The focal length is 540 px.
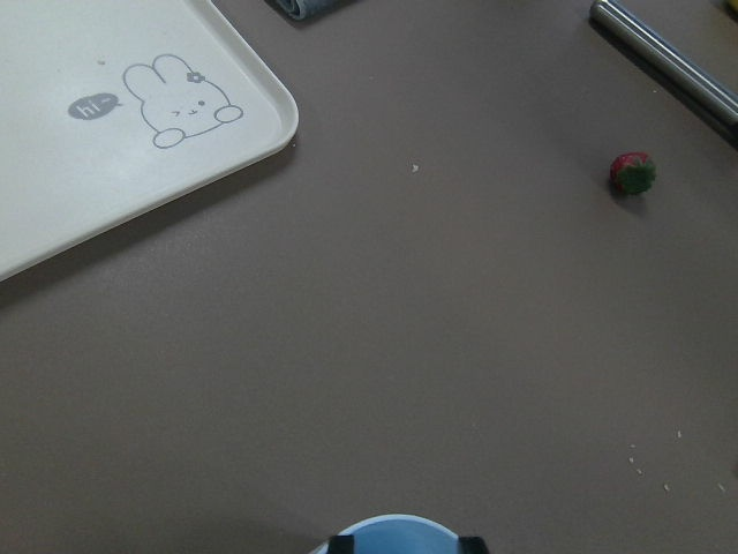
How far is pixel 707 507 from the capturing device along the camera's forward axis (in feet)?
1.047

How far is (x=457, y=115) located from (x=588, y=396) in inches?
8.55

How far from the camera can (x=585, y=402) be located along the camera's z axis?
1.064 ft

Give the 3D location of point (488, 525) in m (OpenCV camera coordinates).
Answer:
(0.061, 0.126, 0.274)

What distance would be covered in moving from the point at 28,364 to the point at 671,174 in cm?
47.4

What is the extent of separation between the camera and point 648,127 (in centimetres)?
46.8

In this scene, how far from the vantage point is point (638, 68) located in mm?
505

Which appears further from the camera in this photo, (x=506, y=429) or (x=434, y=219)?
(x=434, y=219)

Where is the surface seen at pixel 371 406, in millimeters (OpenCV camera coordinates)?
(1, 67, 283)

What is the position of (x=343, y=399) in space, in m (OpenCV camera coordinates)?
(-0.014, 0.062, 0.280)

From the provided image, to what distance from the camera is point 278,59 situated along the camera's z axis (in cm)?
36.9

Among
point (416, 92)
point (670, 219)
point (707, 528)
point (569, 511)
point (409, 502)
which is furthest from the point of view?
point (670, 219)

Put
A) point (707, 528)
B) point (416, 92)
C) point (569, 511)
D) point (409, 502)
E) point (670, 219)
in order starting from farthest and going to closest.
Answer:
point (670, 219) → point (416, 92) → point (707, 528) → point (569, 511) → point (409, 502)

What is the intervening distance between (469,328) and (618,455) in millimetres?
114

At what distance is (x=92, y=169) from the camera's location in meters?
0.291

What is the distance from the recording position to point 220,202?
308 mm

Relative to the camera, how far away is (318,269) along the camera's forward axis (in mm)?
308

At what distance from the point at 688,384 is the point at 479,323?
0.155 metres

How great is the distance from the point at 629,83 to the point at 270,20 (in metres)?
0.325

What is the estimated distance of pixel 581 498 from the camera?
297 millimetres

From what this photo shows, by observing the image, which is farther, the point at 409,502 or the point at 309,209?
the point at 309,209

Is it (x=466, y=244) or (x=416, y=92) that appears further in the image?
(x=416, y=92)

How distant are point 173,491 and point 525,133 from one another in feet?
1.121
